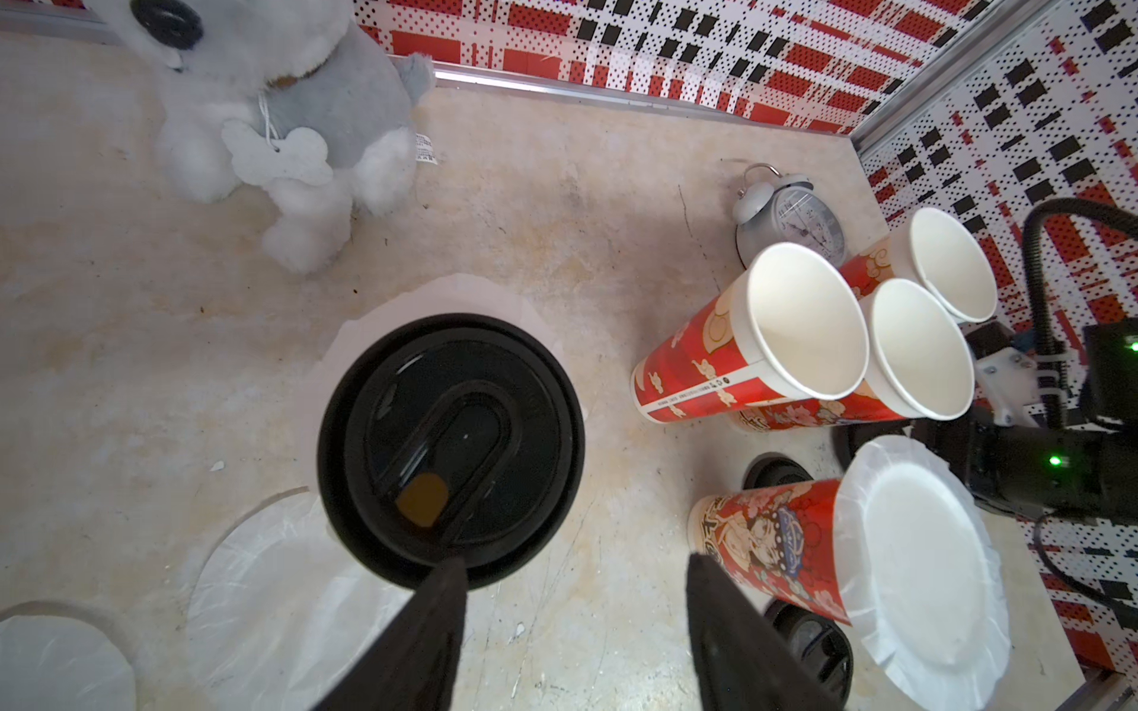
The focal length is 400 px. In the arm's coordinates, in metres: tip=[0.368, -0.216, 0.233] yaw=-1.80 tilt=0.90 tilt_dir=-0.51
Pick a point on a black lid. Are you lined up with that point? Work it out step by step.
Black lid: at (452, 433)
Spot straight below the gripper: (530, 560)
Error right in the image ≈ -0.030 m
Error up in the image ≈ 0.037 m
Image right, in the arm's axes = (cos(yaw), sin(yaw)) = (cos(-1.80), sin(-1.80)) = (-0.227, -0.974)
Image up, in the arm's axes = (-sin(yaw), cos(yaw)) = (0.974, -0.227)
Move = error right · image right + error up · image up = -0.030 · (-0.227, -0.974) + 0.037 · (0.974, -0.227) = (0.043, 0.021) m
Target = tip + move = (0.368, -0.216) + (0.043, 0.021) = (0.411, -0.195) m
Length of the move = √(0.043² + 0.021²) = 0.048 m
Lined up (within 0.02 m)? 0.048 ≥ 0.02, so no
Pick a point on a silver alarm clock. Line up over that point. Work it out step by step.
Silver alarm clock: at (780, 211)
Spot straight below the gripper: (530, 560)
Error right in the image ≈ 0.292 m
Error up in the image ≈ 0.304 m
Image right, in the arm's axes = (cos(yaw), sin(yaw)) = (cos(-1.80), sin(-1.80)) = (-0.227, -0.974)
Image up, in the arm's axes = (-sin(yaw), cos(yaw)) = (0.974, -0.227)
Move = error right · image right + error up · image up = 0.292 · (-0.227, -0.974) + 0.304 · (0.974, -0.227) = (0.230, -0.353) m
Target = tip + move = (0.368, -0.216) + (0.230, -0.353) = (0.598, -0.569) m
Length of the move = √(0.230² + (-0.353)²) = 0.421 m
Lined up before moving (within 0.02 m)? 0.421 ≥ 0.02, so no
